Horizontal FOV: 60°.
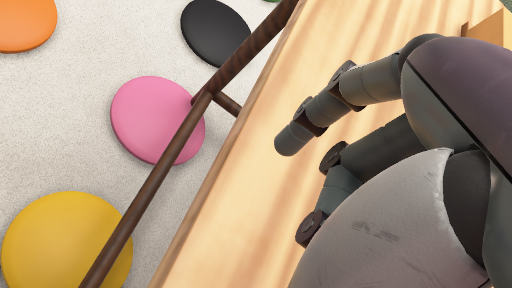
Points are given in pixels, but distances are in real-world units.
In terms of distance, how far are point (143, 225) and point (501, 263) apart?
107.9cm

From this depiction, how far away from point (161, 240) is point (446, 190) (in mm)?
1074

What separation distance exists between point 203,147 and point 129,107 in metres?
0.236

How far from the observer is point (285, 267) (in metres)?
0.341

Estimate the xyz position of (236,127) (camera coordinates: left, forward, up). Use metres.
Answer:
(0.017, 0.392, 0.015)

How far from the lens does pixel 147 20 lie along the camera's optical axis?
4.385ft

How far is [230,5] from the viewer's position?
1.562 m

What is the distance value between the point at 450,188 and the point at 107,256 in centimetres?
90.1

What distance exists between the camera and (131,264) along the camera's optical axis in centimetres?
103.2

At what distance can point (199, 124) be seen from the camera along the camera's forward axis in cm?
125.5

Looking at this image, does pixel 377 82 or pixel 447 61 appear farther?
pixel 377 82

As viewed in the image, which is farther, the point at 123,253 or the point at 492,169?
the point at 123,253

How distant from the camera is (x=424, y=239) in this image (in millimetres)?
78

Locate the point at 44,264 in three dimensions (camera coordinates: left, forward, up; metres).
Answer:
(0.434, 0.908, -0.247)

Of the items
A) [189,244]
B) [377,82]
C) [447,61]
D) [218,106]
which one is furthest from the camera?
[218,106]

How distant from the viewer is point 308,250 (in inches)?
3.89

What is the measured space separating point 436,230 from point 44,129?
1.105 metres

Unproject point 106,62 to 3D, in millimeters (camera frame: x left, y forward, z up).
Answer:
(406, 1205, 222)

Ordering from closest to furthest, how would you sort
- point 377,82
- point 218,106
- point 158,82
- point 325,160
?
1. point 377,82
2. point 325,160
3. point 158,82
4. point 218,106

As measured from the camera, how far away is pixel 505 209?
2.70 inches

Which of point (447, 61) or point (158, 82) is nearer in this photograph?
point (447, 61)

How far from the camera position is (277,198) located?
363mm

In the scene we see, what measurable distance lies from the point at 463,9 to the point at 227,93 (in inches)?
31.53
